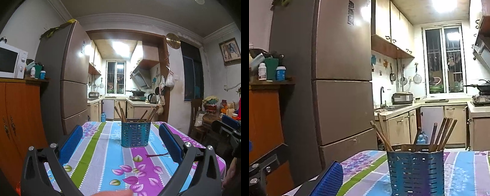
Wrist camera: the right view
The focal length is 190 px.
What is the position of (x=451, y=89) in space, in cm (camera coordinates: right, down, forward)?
(154.7, -16.7, 337.2)

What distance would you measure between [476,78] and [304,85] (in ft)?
9.926

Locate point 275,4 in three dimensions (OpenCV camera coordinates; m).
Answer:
(-0.812, -0.728, 1.280)

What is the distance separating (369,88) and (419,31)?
261.2cm

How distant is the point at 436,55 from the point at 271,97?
3.184 meters

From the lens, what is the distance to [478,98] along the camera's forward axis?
189.9 centimetres

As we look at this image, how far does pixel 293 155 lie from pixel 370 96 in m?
0.688

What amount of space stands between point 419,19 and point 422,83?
1.226 metres

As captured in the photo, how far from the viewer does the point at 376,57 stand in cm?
293.6

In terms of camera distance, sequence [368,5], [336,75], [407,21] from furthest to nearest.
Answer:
[407,21] > [368,5] > [336,75]

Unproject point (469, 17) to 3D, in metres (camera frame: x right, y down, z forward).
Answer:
(1.721, -1.502, 2.889)

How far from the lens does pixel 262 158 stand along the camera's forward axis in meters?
0.155

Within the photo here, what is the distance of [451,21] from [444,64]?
2.860 feet

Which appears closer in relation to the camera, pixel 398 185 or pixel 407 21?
pixel 398 185

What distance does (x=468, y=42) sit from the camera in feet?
10.180

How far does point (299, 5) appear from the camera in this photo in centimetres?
108.6

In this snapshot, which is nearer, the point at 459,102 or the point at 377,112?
the point at 377,112

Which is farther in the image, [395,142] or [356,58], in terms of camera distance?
[395,142]

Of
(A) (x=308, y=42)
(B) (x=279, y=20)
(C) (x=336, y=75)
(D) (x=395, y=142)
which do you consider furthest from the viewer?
(D) (x=395, y=142)

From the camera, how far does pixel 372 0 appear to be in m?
2.053

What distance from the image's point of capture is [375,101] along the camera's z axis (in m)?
2.757

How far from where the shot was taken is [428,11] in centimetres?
283.4

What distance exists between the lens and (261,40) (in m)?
1.247
